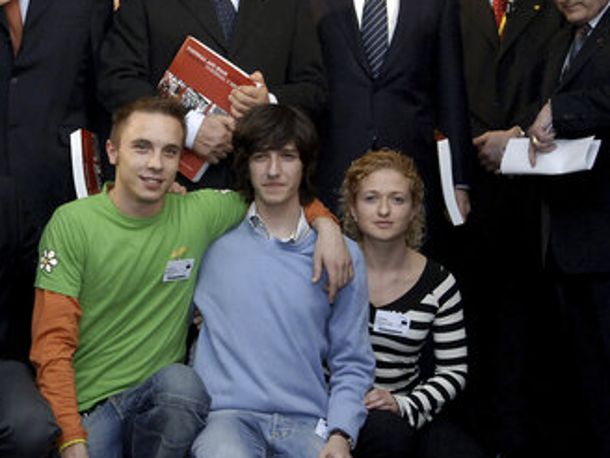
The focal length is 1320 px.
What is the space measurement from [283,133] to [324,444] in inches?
30.0

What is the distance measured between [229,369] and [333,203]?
650 mm

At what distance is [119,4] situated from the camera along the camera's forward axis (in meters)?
3.65

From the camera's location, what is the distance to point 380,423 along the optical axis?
331cm

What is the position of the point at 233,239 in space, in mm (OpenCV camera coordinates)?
(-180, 26, 3340)

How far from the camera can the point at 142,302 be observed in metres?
3.27

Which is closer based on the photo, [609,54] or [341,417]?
[341,417]

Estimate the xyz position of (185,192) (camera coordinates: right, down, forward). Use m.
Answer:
(-0.31, -0.09, 3.47)

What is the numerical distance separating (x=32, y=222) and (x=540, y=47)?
1.79 metres

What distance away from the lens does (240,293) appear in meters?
3.28

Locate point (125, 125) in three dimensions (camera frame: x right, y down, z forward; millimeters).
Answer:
(-436, -251, 3199)

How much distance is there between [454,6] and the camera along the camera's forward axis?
3.85 m

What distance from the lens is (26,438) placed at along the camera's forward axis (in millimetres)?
2982

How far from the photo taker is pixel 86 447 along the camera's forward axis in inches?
122

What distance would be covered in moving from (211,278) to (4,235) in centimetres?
53

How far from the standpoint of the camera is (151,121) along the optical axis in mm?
3160

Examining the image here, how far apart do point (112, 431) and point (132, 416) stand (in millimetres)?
62

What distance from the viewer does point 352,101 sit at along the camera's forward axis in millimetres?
3740

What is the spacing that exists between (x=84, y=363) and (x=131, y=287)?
23 centimetres

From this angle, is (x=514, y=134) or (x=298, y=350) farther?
(x=514, y=134)
